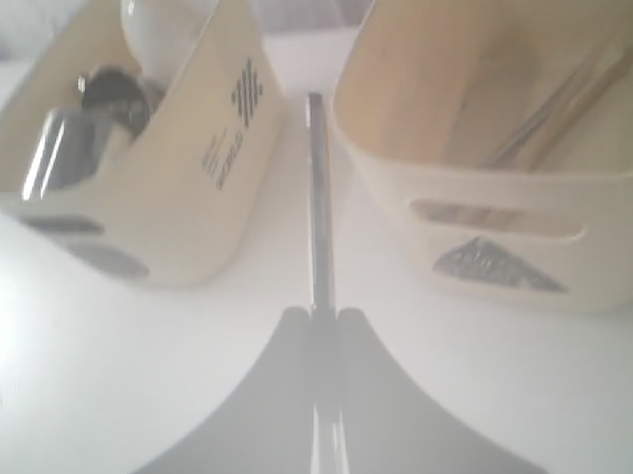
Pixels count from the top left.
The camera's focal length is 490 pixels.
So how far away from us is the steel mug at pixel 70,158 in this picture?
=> 36.3 cm
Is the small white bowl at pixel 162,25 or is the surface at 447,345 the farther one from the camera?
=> The small white bowl at pixel 162,25
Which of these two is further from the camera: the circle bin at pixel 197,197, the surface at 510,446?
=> The circle bin at pixel 197,197
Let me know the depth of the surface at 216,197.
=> 38.1 cm
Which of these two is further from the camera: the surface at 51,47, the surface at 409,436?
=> The surface at 51,47
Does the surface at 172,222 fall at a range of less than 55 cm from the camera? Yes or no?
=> Yes
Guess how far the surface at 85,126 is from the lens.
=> 37.3 cm
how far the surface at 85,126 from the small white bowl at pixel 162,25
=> 10.5 cm
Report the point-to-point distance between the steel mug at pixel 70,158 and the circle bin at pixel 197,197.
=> 9.9 cm
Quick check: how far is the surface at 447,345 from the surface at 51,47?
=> 39.3 cm
